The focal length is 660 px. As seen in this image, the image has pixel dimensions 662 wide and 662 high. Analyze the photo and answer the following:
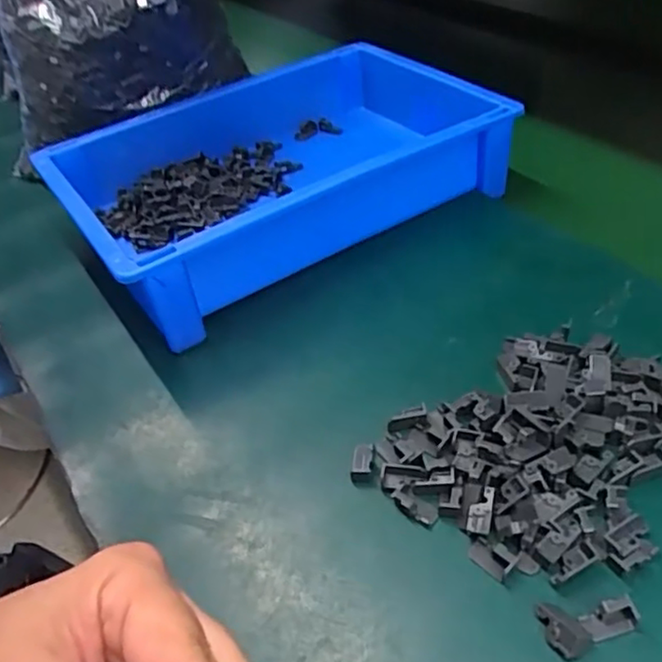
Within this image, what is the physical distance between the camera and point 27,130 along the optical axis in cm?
54.9

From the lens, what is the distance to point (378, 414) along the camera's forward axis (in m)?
0.375

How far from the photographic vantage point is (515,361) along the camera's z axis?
0.360 meters

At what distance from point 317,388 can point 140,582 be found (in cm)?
21.6

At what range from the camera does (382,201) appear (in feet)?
1.481

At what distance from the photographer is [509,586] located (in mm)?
280

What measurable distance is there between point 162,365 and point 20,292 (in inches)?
5.25

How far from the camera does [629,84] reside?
69.2 cm

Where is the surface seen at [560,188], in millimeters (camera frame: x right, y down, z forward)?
(183, -114, 519)

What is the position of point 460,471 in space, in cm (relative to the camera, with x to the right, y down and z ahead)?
(6.3, 6.9, 31.8)

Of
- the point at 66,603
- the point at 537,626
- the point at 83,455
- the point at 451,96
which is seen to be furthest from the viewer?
the point at 451,96

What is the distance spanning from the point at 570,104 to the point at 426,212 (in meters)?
0.353

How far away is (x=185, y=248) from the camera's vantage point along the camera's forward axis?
37.4cm

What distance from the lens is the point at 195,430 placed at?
1.233ft

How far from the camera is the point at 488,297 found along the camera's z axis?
418 millimetres

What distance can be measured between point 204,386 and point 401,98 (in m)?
0.319

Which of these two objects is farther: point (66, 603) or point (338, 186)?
point (338, 186)

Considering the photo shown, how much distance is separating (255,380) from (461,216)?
0.198 metres

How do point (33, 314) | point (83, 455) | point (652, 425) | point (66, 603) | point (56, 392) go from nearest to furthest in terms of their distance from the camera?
1. point (66, 603)
2. point (652, 425)
3. point (83, 455)
4. point (56, 392)
5. point (33, 314)

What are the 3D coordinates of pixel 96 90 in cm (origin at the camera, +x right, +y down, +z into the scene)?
(-16.8, -17.3, 48.5)

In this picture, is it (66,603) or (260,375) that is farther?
(260,375)

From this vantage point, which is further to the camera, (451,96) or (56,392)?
(451,96)

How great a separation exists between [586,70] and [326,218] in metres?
0.439
